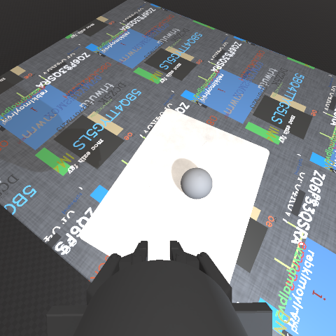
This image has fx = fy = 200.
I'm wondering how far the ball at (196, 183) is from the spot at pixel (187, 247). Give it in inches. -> Approximately 4.3 inches.
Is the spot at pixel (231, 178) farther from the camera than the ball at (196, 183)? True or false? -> True
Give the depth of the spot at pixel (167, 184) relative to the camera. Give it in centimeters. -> It's 39.1 centimeters away.
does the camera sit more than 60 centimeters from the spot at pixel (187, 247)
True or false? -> False
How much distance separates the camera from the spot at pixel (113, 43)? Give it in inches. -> I'd say 23.3 inches.
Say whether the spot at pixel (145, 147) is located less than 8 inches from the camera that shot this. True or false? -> False
